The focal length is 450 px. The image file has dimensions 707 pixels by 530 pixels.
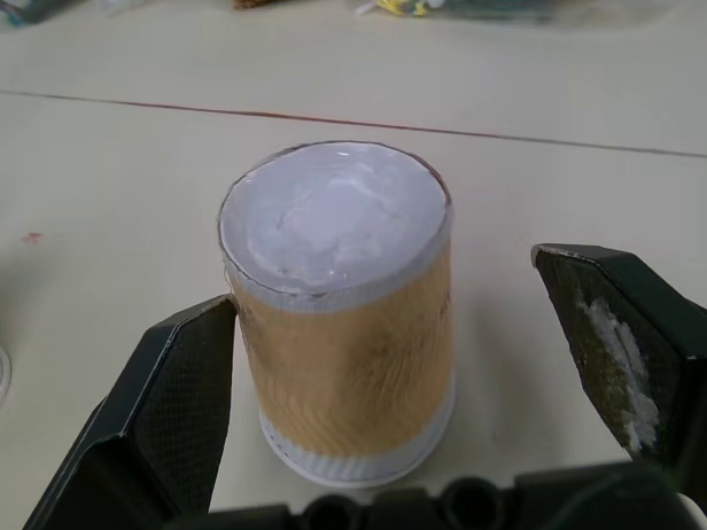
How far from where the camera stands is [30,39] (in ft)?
1.31

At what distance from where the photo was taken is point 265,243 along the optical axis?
0.09 meters

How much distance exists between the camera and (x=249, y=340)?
0.10 metres

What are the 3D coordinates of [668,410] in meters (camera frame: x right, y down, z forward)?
(0.043, 0.020, 0.062)

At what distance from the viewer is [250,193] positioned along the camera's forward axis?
0.10 metres

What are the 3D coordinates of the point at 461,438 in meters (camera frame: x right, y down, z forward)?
(0.031, 0.049, 0.128)

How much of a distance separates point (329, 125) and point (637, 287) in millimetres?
217

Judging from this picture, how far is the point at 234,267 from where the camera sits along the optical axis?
88 millimetres

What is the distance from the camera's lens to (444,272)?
0.11 m

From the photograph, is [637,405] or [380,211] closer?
[637,405]

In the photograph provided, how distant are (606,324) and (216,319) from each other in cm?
7.3

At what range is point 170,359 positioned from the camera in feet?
0.23

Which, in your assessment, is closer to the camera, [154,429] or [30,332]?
[154,429]

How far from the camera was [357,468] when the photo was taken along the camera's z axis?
10.9cm

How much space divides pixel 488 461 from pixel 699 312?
3.09 inches

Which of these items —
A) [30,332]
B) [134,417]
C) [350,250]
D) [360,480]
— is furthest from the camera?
[30,332]

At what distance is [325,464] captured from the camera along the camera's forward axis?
107 millimetres

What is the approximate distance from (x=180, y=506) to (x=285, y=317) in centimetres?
3.5

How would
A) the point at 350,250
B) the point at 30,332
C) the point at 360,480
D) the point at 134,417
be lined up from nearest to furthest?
the point at 134,417
the point at 350,250
the point at 360,480
the point at 30,332

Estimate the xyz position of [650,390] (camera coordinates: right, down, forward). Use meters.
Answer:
(0.042, 0.018, 0.065)

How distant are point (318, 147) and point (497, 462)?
9.8 cm

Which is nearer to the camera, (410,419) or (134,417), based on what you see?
(134,417)
